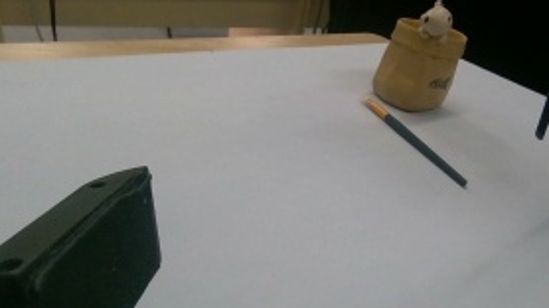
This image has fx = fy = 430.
The width across the tan sack-shaped pot at pixel 417,64 works out to 7.1 cm.
The tan sack-shaped pot at pixel 417,64 lies at roughly 41.1 cm from the camera.
From the viewpoint of this photo, the pencil at pixel 390,119 is 39.4 cm away.
